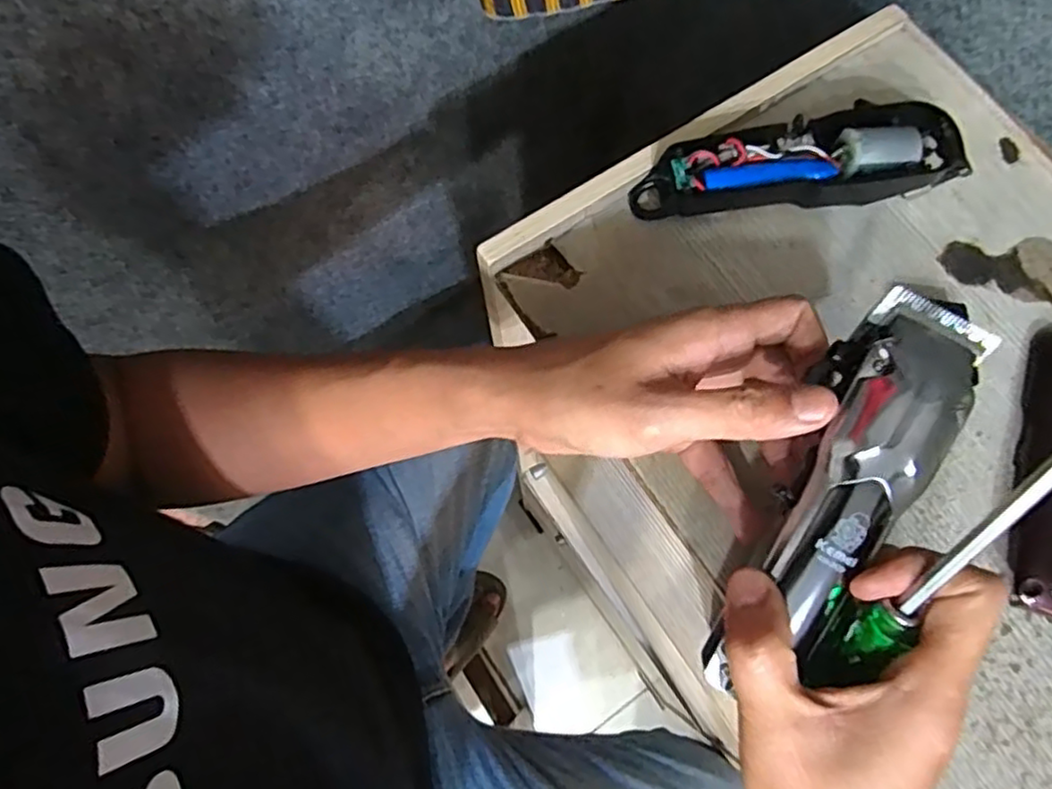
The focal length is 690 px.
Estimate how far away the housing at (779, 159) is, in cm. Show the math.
Edge pixels: (628, 200), (960, 131)
Physical span ≈ 18.3 cm
Span in pixels = √((960 - 628)² + (200 - 131)²) = 339 px
Depth = focal length · physical span / span in pixels = 690 · 18.3 / 339 = 37.2 cm
